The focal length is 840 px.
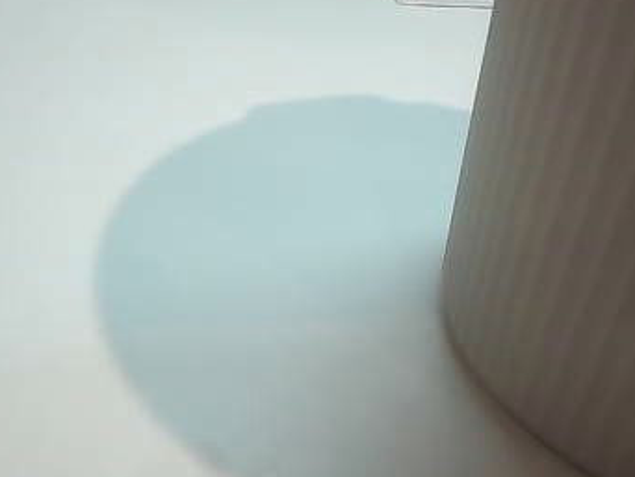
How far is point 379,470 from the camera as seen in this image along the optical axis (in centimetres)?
25.9

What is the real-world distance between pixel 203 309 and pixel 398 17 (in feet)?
1.110

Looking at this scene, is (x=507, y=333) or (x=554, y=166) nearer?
(x=554, y=166)

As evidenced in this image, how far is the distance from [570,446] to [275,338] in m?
0.106

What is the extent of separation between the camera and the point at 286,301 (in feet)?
1.057

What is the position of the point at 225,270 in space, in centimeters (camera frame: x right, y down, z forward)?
(-3.7, 1.3, 33.3)

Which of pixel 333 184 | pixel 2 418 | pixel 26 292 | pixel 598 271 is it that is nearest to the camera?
pixel 598 271

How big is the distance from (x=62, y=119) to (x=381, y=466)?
25.2 cm

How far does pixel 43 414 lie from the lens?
0.262 m

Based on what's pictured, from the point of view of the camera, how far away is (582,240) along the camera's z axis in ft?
0.751

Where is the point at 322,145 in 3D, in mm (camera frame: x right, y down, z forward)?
(2, -47, 426)

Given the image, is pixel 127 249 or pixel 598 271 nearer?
pixel 598 271

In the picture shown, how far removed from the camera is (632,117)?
203 mm

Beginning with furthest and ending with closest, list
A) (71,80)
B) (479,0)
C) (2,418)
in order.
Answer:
(479,0), (71,80), (2,418)

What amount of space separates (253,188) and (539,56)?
185 mm

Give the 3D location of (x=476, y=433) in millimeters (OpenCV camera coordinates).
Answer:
(52, 64, 277)

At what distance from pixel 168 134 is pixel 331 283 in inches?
5.30

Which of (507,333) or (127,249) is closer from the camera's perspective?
(507,333)

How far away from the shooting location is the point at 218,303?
1.038 ft

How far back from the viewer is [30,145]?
0.395 metres

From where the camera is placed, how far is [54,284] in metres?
0.314

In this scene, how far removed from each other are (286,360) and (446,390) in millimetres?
57

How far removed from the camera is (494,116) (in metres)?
0.252
